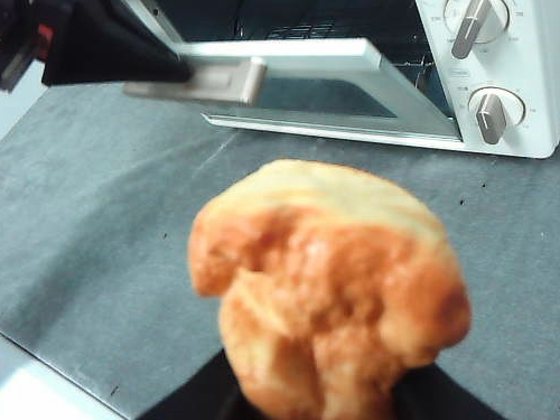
Question: Does the golden-orange bread stay within the width that fits between gripper fingers opened to 2 centimeters?
(a) Yes (b) No
Answer: b

Question: To get to the handle, which way along the depth axis does the golden-orange bread move, closer to the camera or farther from it?
(a) closer (b) farther
Answer: b

Question: Where the golden-orange bread is the reference, is the handle right or left of it in the photo?
(a) left (b) right
Answer: a

Question: In the image, to move the handle to the golden-orange bread, is the direction down or up?
(a) up (b) down
Answer: b

